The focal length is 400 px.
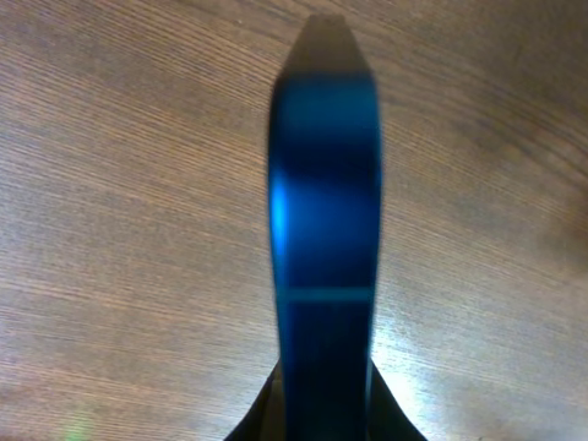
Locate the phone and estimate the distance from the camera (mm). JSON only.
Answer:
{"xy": [327, 233], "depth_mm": 47}

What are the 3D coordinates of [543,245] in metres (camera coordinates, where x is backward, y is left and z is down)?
(-0.283, -0.188, 0.019)

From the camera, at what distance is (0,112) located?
20.1 cm

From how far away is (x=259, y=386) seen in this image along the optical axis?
0.927ft

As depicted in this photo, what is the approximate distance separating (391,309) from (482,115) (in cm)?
14.4

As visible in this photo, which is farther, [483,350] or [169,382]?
[483,350]

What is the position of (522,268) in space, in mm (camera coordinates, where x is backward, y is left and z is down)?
(-287, -174, 37)

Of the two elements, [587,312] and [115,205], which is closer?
[115,205]

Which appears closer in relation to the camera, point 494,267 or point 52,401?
point 52,401

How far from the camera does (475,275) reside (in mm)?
281

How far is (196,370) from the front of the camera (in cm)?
26.9

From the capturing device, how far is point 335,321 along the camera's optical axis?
5.1 cm

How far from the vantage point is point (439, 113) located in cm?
23.5

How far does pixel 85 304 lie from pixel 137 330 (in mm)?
33

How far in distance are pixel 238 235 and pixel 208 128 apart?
65 mm

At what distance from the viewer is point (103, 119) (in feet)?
0.686

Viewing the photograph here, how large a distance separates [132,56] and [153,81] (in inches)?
0.55

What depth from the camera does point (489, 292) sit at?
0.950ft
